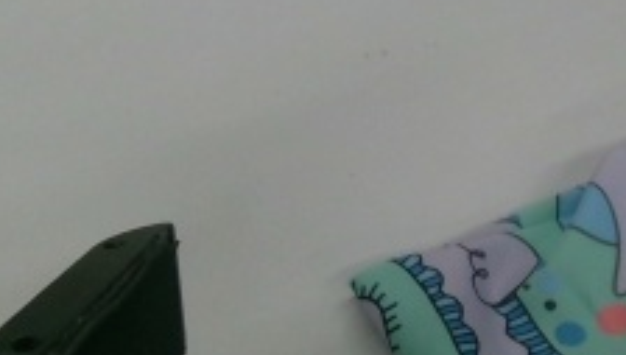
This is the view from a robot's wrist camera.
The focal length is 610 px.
<question>point (188, 107) vs point (518, 292), which is further away
(a) point (518, 292)
(b) point (188, 107)</question>
<answer>(b)</answer>
<question>Report the depth value at point (43, 353).
(a) 1.8 inches
(b) 2.5 inches</question>
<answer>(b)</answer>
<question>How much more depth does point (104, 40) have than point (6, 241)?
(a) 0.4 inches
(b) 1.9 inches
(c) 0.9 inches</question>
<answer>(b)</answer>
<question>Give an estimate of the distance between point (104, 40) and point (518, 292).
(a) 10.7 inches
(b) 2.0 inches
(c) 6.1 inches
(d) 3.5 inches</question>
<answer>(c)</answer>
<question>From where this photo was taken, how far away is point (560, 107)?
(a) 15.0 inches
(b) 1.9 inches
(c) 7.5 inches
(d) 3.8 inches</question>
<answer>(c)</answer>
